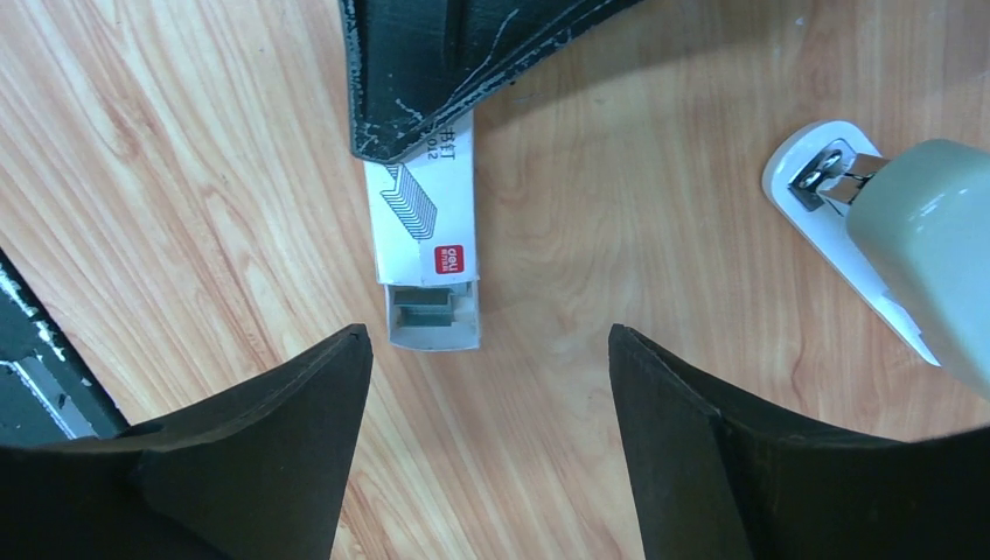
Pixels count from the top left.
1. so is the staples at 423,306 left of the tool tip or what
yep
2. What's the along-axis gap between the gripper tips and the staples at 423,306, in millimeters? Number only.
13
